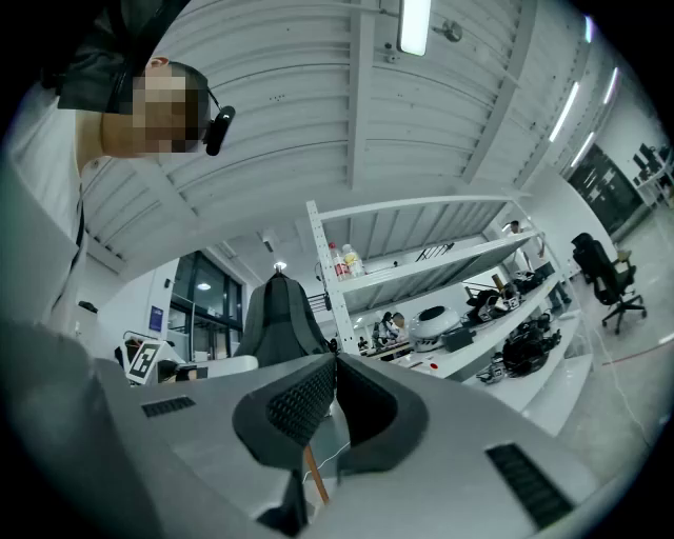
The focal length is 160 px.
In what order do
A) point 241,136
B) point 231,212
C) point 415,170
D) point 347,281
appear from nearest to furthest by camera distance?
point 347,281, point 241,136, point 231,212, point 415,170

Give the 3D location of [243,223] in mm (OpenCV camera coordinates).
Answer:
(-1101, -550, 1672)

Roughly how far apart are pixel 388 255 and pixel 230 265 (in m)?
5.976

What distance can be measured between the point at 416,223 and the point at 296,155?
1364 millimetres

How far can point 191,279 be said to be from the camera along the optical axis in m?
3.684

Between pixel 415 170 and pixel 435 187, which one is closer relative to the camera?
pixel 415 170

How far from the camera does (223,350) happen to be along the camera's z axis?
4291 mm

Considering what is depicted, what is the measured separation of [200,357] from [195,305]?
1.452 m

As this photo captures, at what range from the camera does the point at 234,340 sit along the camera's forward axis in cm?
495.2

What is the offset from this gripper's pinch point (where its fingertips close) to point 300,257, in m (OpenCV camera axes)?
(-1.630, -0.636, 6.758)

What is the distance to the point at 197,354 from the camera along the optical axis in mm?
3197

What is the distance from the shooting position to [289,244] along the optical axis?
600.3cm

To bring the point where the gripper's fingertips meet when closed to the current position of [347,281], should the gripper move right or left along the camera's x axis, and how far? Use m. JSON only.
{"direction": "right", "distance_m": 0.045}

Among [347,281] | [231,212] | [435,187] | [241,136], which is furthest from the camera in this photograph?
[435,187]

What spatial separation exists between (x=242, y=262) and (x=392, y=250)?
6.033m

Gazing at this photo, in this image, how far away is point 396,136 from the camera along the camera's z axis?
57.11 inches

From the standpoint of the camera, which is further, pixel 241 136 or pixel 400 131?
pixel 400 131

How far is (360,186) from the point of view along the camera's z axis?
1.776m

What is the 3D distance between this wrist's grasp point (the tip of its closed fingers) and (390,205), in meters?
0.980

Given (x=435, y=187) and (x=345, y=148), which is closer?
(x=345, y=148)

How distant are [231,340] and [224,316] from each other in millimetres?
893

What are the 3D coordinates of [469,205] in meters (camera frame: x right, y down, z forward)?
(1.125, -0.559, 1.094)

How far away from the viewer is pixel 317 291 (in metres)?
7.494

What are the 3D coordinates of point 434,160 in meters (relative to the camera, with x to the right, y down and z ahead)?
(1.375, -1.578, 1.818)

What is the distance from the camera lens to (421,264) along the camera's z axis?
0.744 m

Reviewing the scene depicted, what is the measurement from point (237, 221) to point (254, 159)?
2.326 feet

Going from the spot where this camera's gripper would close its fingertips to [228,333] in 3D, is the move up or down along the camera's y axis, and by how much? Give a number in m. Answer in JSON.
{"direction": "down", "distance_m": 2.135}
